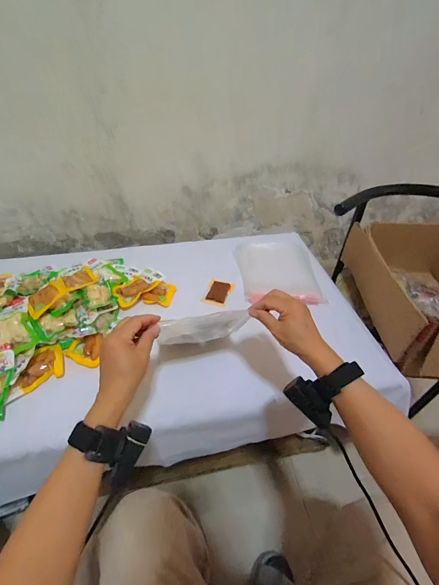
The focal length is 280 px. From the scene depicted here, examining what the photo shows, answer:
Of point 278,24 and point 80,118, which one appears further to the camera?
point 80,118

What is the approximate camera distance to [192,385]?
0.543 metres

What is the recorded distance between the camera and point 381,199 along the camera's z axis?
3.685ft

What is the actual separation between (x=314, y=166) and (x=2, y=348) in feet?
3.337

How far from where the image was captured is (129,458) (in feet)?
1.185

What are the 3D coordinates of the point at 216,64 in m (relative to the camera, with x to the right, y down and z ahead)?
(-0.009, -0.614, 0.760)

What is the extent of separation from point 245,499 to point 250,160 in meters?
1.033

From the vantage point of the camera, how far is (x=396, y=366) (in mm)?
599

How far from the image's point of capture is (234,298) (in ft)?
2.374

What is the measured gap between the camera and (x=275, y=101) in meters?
0.831

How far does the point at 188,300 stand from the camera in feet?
2.346

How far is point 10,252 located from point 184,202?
630 millimetres

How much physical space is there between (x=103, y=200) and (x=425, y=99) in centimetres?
109.8

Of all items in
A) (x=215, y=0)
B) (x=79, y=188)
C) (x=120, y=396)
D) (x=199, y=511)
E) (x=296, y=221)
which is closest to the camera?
(x=120, y=396)

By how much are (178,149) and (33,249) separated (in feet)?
2.035

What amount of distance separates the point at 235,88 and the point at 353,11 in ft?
1.036

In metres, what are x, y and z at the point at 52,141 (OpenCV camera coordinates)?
(-0.500, -0.451, 0.842)

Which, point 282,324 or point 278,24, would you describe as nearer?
point 282,324

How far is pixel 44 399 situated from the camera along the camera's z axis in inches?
20.39

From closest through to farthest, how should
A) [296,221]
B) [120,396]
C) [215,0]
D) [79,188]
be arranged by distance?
[120,396] < [215,0] < [79,188] < [296,221]

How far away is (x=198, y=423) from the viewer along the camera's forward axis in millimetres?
513

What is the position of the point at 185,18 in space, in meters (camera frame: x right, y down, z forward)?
(-0.082, -0.667, 0.685)

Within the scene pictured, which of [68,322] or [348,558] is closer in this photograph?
[348,558]
